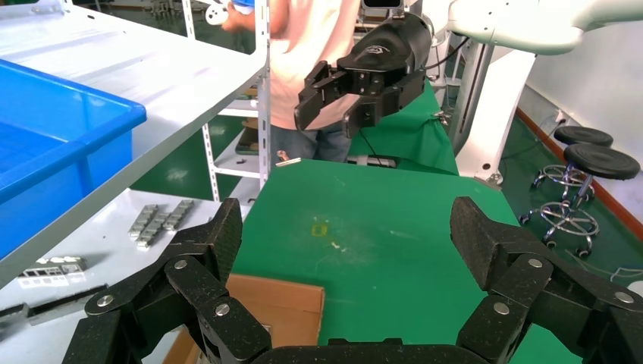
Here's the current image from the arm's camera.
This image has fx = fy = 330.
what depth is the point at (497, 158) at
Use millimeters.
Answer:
approximately 2063 mm
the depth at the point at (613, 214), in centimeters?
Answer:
approximately 239.5 cm
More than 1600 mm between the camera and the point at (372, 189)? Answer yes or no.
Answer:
no
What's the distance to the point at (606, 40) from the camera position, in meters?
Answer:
approximately 2.735 m
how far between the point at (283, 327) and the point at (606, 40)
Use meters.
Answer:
approximately 3.603 m
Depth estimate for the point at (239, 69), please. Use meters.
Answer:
approximately 0.680 m
